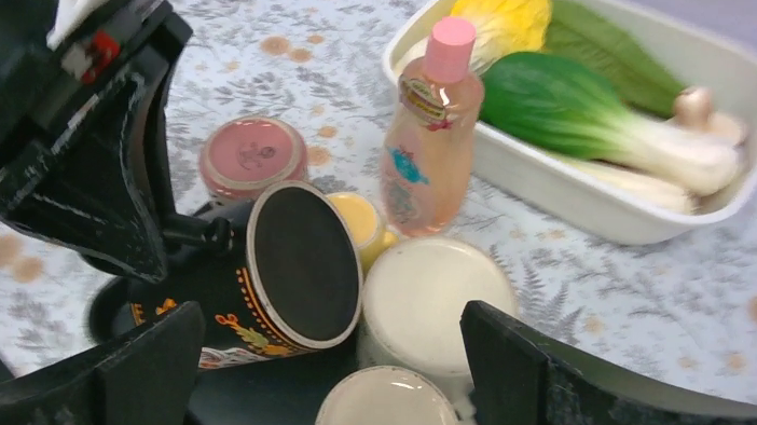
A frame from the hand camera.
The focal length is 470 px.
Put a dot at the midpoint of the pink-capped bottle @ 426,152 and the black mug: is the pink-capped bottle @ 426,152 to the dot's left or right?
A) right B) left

A

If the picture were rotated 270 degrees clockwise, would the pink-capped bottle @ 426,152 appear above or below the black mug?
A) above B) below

A

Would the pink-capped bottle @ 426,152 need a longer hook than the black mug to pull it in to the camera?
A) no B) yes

B

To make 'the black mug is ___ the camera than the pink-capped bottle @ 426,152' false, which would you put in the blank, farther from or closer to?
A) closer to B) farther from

B

